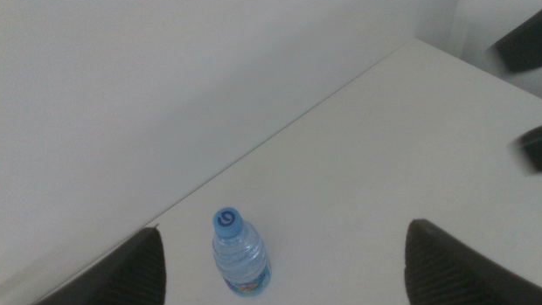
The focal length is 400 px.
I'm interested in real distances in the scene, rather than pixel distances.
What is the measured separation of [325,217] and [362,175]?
0.328ft

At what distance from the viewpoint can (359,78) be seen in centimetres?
80.5

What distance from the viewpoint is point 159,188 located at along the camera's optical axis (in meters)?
0.620

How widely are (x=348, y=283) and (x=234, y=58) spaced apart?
1.162 feet

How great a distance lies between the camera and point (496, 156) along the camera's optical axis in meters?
0.634

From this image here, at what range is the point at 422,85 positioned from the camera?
0.762 meters

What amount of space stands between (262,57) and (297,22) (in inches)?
3.04

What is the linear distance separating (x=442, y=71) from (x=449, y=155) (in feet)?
0.696

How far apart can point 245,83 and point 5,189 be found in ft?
1.117

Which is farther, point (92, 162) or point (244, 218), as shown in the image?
point (244, 218)

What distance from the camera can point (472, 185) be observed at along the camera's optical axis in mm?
609

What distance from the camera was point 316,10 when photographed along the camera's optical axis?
2.042 ft

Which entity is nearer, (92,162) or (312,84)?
(92,162)

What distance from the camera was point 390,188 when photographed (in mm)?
631

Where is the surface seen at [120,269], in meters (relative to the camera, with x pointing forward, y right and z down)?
(0.090, -0.034, 0.027)

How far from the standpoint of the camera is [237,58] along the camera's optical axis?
572 millimetres

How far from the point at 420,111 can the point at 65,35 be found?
1.898ft

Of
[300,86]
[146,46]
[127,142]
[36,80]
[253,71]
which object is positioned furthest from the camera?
[300,86]

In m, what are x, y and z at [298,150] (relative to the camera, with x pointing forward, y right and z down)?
(0.711, 0.050, -0.003)

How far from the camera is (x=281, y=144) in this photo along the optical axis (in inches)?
28.53

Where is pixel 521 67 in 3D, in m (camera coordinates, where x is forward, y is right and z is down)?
(0.225, 0.142, -0.048)

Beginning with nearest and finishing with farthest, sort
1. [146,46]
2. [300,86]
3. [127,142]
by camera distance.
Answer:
[146,46], [127,142], [300,86]

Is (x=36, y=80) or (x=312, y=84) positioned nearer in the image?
(x=36, y=80)
